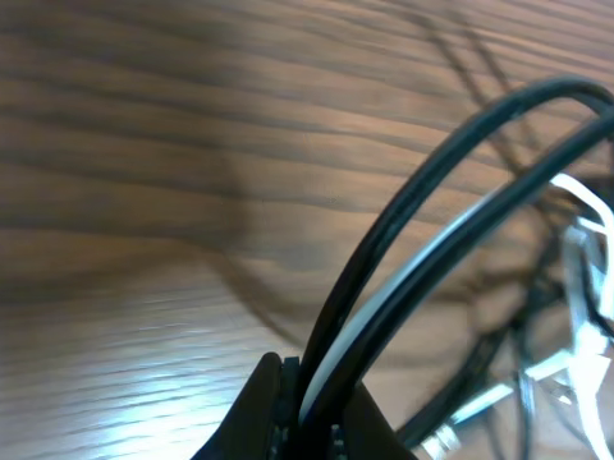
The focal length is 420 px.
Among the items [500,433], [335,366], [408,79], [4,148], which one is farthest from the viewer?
[500,433]

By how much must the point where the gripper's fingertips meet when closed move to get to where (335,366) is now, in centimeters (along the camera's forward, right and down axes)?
(-1.5, 0.7, -0.7)

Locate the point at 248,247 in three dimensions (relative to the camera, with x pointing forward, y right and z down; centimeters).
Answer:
(13.6, -1.9, 0.6)

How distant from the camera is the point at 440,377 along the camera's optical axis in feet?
0.558

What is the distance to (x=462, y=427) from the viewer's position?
174 mm

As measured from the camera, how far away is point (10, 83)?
0.108 meters

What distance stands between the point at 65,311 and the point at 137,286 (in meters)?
0.020

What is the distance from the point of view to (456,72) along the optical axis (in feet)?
0.561

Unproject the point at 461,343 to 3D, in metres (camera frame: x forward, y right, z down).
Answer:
(0.174, 0.065, 0.048)

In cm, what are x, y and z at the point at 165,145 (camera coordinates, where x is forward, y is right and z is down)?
(12.5, -4.3, -2.6)

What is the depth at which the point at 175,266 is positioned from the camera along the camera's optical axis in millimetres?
126

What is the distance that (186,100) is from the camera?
5.00 inches

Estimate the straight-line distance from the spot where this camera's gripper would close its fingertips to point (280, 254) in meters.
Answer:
0.053

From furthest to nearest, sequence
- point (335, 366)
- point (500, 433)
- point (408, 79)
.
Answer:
point (500, 433), point (408, 79), point (335, 366)

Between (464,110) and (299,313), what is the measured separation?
0.109 metres

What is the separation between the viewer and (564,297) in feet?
0.661

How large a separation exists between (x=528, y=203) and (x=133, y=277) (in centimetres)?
17.1

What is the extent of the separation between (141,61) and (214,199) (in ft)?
0.149

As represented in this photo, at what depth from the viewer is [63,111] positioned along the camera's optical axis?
113mm

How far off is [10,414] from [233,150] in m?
0.096

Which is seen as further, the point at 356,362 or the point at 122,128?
the point at 122,128

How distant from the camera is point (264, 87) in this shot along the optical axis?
0.137 m

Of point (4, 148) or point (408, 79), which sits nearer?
point (4, 148)

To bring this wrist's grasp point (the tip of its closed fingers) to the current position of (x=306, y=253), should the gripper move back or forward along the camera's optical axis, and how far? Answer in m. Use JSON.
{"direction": "forward", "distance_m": 0.049}

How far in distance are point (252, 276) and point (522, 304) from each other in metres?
0.129

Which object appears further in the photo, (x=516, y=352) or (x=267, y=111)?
(x=516, y=352)

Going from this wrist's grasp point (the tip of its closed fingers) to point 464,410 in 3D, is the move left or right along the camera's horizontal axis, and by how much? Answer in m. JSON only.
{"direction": "right", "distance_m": 0.068}
